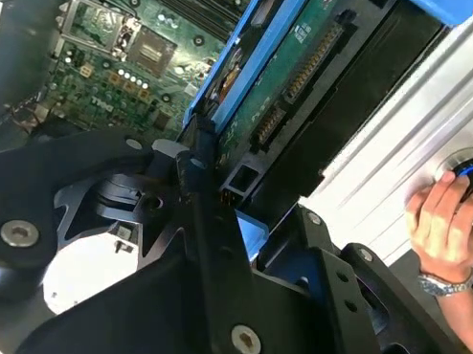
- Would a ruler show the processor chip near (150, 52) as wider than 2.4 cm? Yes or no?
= yes
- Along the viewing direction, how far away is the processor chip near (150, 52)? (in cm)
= 40.7
